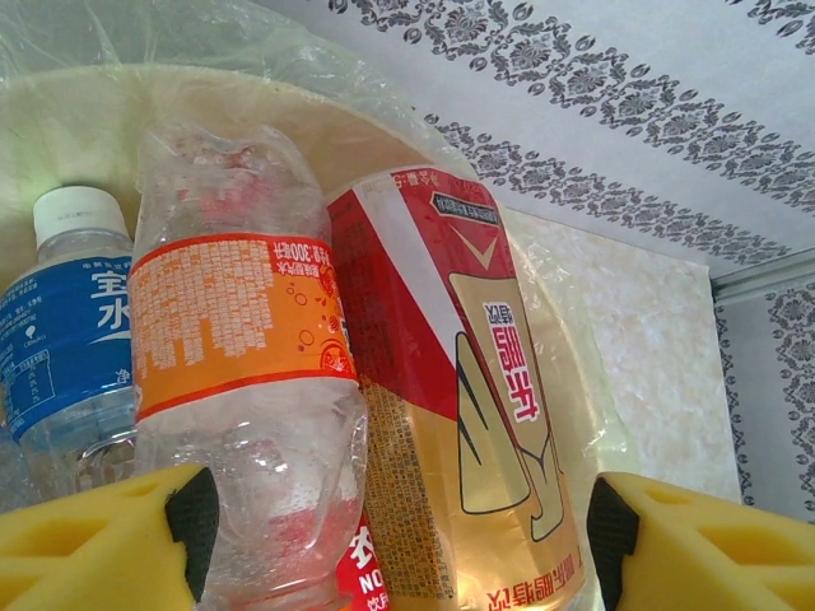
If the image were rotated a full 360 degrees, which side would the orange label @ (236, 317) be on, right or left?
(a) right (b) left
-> b
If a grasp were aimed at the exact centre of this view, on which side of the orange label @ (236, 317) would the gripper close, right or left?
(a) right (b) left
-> a
